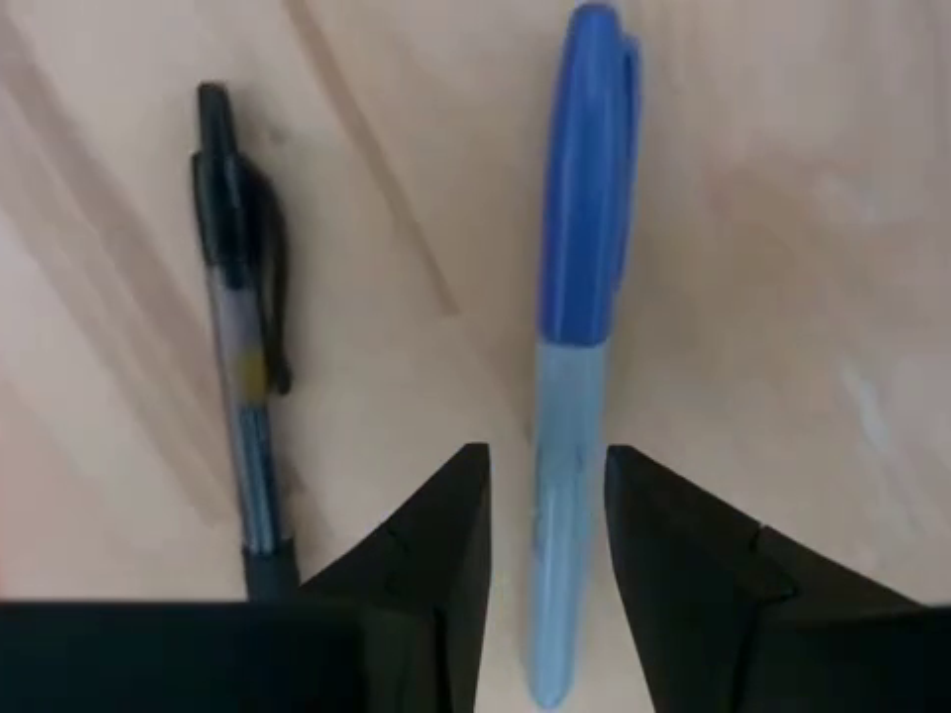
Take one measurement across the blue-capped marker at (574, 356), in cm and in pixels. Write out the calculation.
Actual span ≈ 1.2 cm
Endpoints: (536, 353), (607, 360)
Span in pixels = √((607 − 536)² + (360 − 353)²) = 71 px
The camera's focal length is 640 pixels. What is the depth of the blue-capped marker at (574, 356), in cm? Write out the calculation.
Depth = focal length × actual span / span in pixels = 640 × 1.2 / 71 = 10.8 cm
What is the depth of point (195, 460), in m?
0.139
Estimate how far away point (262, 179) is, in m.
0.112
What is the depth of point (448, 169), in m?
0.111
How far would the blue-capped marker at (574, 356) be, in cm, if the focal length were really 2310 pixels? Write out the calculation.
Depth = focal length × actual span / span in pixels = 2310 × 1.2 / 71 = 39.0 cm
